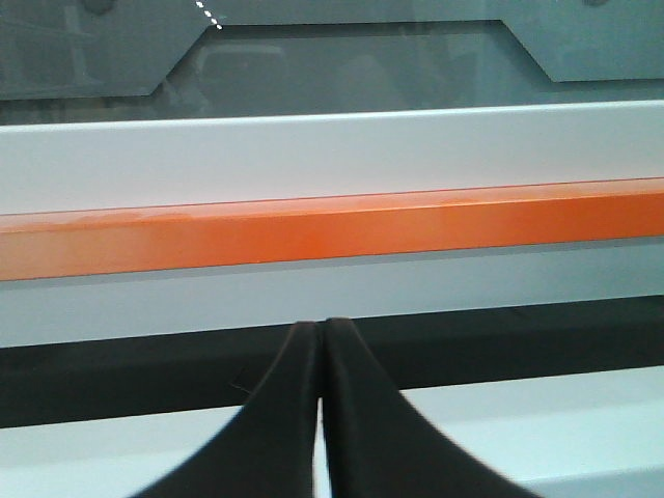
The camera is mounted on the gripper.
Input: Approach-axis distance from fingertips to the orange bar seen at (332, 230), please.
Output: about 0.103 meters
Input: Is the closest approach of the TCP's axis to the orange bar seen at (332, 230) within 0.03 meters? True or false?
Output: true
